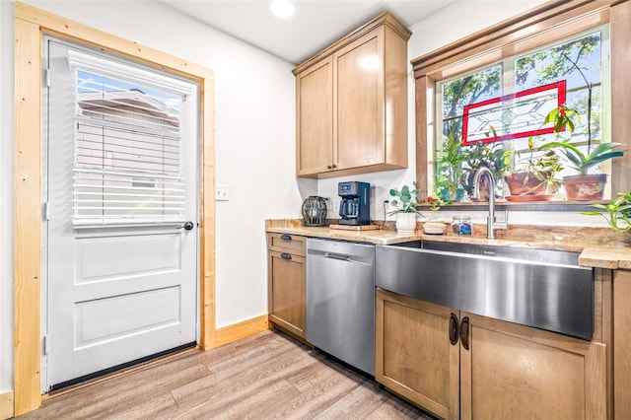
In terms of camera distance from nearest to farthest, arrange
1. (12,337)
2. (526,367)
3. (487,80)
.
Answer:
(526,367)
(12,337)
(487,80)

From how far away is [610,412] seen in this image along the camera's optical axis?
0.94 metres

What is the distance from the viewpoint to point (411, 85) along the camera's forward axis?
89.2 inches

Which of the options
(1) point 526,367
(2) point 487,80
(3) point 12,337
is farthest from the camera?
(2) point 487,80

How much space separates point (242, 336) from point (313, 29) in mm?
2590

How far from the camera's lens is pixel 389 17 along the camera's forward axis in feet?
6.75

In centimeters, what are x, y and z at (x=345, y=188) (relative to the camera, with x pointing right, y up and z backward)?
(24, 17, -231)

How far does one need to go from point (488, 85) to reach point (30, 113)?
2.84 meters

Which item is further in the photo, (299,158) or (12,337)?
(299,158)

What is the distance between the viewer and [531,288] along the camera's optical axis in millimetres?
1057

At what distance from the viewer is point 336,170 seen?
95.5 inches

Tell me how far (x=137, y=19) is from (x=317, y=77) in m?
1.40

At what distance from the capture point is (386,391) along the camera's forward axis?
165 centimetres

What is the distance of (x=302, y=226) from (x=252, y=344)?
3.76 feet

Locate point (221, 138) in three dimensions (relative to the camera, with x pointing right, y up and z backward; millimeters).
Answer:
(-765, 581, -2307)

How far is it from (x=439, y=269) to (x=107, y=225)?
78.1 inches

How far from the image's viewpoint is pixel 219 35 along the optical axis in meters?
2.32

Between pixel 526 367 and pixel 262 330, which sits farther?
pixel 262 330

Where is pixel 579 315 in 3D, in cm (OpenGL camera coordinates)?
(89, -36, -96)

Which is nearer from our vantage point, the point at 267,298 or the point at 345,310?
the point at 345,310

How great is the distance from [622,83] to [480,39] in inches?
31.9

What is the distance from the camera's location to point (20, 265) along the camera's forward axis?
59.6 inches

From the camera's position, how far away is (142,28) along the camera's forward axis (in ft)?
6.39
